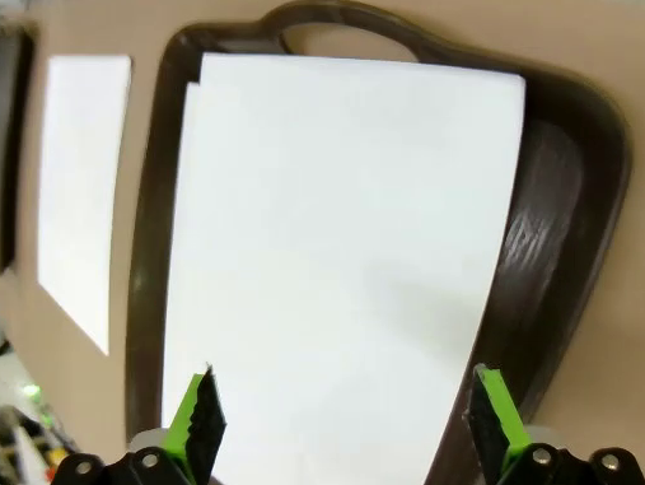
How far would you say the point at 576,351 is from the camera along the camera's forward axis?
0.587 feet

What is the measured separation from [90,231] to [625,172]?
17.73 inches

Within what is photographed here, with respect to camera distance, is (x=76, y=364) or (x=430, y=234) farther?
(x=76, y=364)

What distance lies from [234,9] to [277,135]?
103mm

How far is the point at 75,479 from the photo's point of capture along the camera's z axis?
0.271 feet

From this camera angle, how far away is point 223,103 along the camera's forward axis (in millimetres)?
279

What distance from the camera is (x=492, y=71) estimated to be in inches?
6.76

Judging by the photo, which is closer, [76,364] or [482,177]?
[482,177]

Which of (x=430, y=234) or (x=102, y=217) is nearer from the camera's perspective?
(x=430, y=234)

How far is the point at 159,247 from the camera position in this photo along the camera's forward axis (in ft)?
1.09

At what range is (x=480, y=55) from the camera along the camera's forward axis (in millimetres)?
171

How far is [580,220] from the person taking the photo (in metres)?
0.17

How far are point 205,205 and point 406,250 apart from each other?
5.82 inches

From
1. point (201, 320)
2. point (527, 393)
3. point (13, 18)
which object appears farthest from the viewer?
point (13, 18)

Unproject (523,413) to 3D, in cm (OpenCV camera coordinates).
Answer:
(8.5, 7.3, 17.3)

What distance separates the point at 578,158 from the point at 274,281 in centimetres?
17.9

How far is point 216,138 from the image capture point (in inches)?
11.28

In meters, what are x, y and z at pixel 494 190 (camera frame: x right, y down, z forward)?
(0.073, -0.022, 0.185)

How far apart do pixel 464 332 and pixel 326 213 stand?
0.09 m

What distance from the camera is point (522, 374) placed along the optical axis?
0.19 metres

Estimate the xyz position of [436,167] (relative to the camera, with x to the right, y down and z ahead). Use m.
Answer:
(0.051, -0.034, 0.200)

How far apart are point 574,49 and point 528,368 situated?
0.461 ft

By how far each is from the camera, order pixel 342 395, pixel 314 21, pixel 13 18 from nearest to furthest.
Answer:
1. pixel 314 21
2. pixel 342 395
3. pixel 13 18
